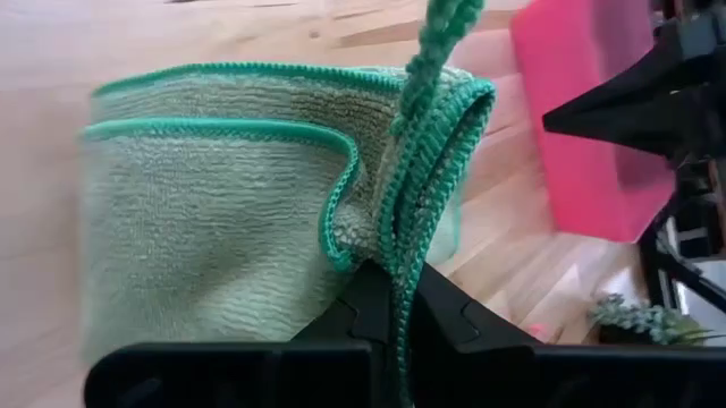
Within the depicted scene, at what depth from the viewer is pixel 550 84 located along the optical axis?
34.8 cm

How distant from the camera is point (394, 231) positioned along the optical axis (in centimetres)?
9.2

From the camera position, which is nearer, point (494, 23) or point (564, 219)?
point (494, 23)

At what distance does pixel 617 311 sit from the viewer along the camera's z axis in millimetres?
423

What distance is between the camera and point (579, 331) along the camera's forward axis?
16.54 inches

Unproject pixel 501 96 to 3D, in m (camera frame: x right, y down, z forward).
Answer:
(0.127, -0.104, 0.341)

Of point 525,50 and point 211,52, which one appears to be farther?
point 525,50

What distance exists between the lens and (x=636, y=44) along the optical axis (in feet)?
1.24

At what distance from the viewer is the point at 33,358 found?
141mm

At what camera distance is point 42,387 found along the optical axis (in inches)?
5.60

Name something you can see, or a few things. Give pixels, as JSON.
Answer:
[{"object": "towel", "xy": [216, 215]}]

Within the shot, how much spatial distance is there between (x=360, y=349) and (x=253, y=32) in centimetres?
20.6

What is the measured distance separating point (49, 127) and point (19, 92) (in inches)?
0.59

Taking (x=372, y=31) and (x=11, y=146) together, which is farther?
(x=372, y=31)

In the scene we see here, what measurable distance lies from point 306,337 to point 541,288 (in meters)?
0.37

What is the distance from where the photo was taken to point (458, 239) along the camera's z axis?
29.6 centimetres

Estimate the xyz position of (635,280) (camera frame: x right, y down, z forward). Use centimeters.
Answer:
(39.9, 10.7, 53.7)

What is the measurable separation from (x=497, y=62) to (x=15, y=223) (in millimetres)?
354
